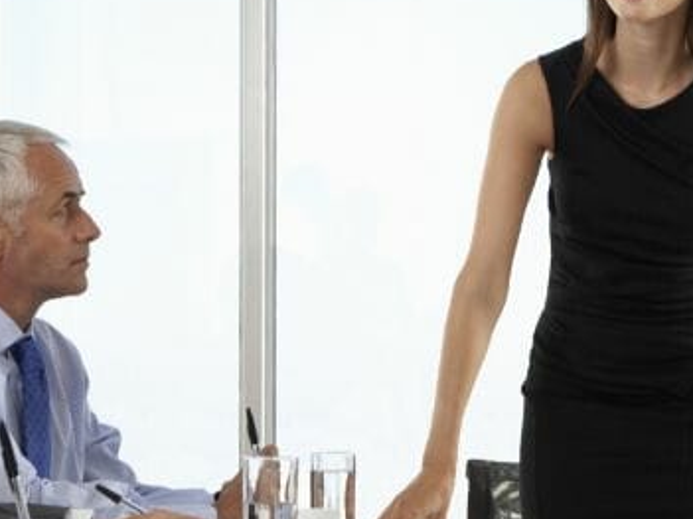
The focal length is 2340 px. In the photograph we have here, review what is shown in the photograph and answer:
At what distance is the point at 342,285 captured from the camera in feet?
18.5

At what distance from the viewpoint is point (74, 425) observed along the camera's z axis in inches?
148

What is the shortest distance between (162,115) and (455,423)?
95.3 inches

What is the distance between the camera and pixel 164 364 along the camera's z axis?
5.66 m

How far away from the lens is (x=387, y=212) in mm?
5636

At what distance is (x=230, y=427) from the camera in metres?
5.66

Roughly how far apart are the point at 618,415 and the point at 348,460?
991 mm

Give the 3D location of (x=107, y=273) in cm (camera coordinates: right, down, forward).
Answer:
(-56, 3, 563)

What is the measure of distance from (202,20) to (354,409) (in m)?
0.99

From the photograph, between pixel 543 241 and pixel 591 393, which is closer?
pixel 591 393

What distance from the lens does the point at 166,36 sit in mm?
5609

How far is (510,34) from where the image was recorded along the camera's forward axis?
5608 millimetres

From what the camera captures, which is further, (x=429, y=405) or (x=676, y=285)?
(x=429, y=405)

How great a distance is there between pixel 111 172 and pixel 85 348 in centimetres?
43

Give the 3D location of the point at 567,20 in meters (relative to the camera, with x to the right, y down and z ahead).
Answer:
(0.53, -0.57, 5.60)

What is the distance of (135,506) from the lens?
3546 mm

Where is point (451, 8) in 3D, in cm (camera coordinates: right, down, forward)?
(25, -60, 560)

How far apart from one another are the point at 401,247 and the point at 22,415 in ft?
7.32

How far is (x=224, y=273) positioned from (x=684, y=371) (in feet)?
7.23

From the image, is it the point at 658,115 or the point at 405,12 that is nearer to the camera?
the point at 658,115

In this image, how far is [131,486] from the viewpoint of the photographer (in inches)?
145
